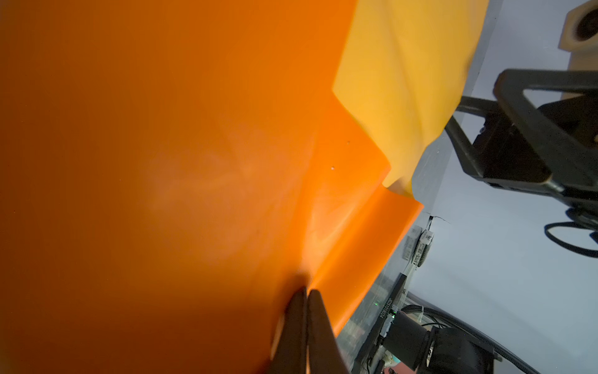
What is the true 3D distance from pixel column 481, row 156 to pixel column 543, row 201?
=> 15.2 inches
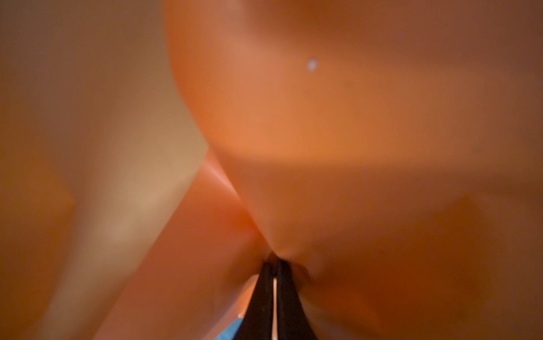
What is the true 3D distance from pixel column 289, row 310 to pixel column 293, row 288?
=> 0.4 inches
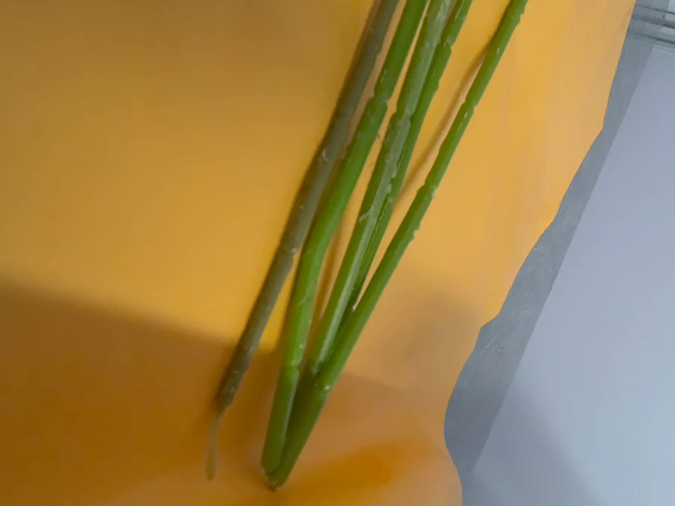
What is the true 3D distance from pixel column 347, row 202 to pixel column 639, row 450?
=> 25.6 inches
